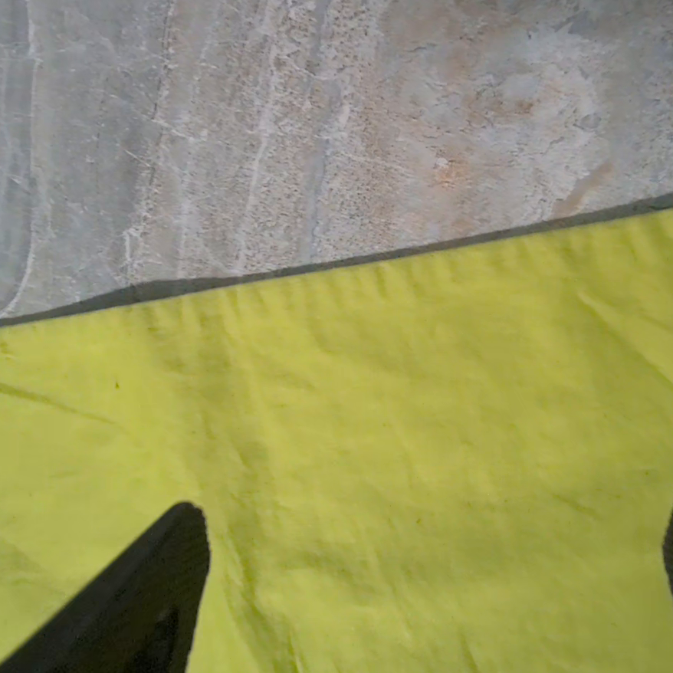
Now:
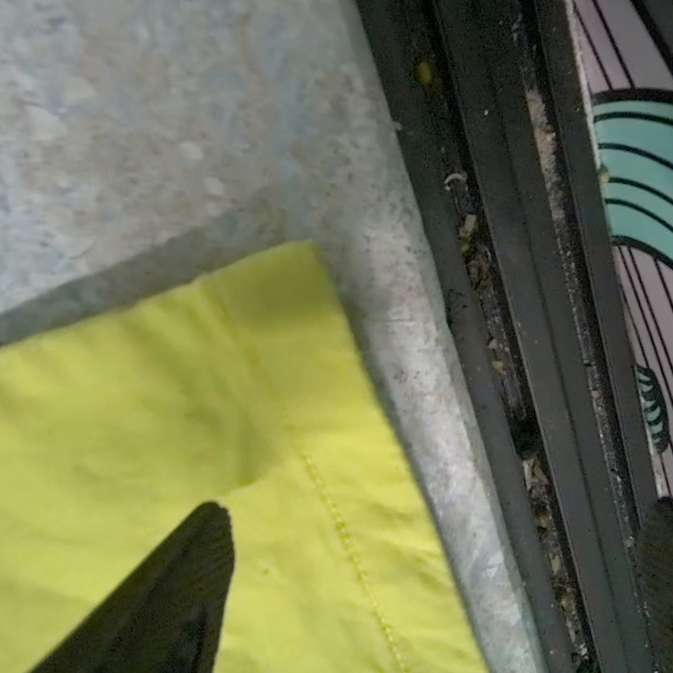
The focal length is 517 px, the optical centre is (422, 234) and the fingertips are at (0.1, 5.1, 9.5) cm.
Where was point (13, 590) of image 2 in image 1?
[625, 347]
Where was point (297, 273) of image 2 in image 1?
out of view
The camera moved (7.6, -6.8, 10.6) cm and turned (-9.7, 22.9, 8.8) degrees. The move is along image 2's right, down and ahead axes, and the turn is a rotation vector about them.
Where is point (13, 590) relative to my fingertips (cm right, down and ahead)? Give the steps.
In image 1: (625, 347)
Lens distortion: small
Corrected for the turn = (625, 347) rotated by (9.7, -22.9, -8.8) degrees = (414, 238)
Parallax in x = 414 - 13 = 401 px
Pixels from centre = 414 - 422 = -8 px
Depth = (focal length * move right - pixels from centre * move ahead) / parallax = (517 * 7.6 - (-8) * 10.6) / 401 = (3929.2 - (-84.8)) / 401 = 4014 / 401 = 10.0 cm
Right of the camera ~ -8.0 cm
Down from the camera ~ 6.5 cm
Offset = (right, down, depth) - fingertips = (-8.0, 6.5, 10.0) - (0.1, 5.1, 9.5) = (-8.1, 1.4, 0.5) cm
Between the fingers? no
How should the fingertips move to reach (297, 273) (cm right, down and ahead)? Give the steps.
In image 1: out of view, so can't triangulate
Depth ~ 10.3 cm
Right of the camera = (x - centre x) * depth / focal length = (297 - 422) * 10.3 / 517 = -2.5 cm
Down from the camera = (y - centre y) * depth / focal length = (273 - 234) * 10.3 / 517 = 0.8 cm
Offset = (right, down, depth) - fingertips = (-2.5, 0.8, 10.3) - (0.1, 5.1, 9.5) = (-2.6, -4.3, 0.8) cm
Between the fingers? no
